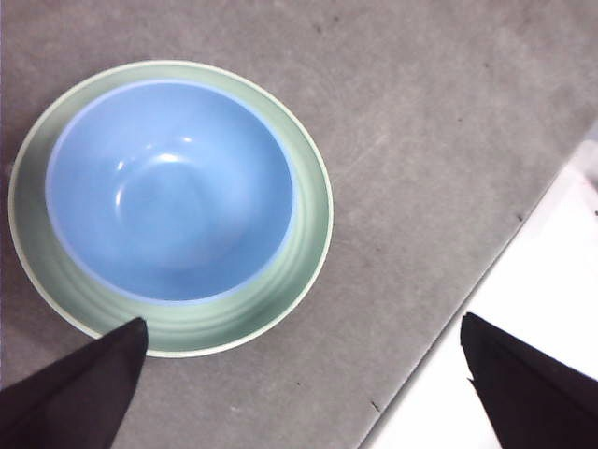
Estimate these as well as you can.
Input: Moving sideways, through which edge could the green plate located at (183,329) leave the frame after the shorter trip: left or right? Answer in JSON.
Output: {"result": "left"}
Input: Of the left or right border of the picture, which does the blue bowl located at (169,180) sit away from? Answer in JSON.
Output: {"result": "right"}
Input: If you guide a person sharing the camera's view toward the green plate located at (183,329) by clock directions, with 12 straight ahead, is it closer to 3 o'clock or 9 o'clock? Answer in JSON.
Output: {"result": "9 o'clock"}
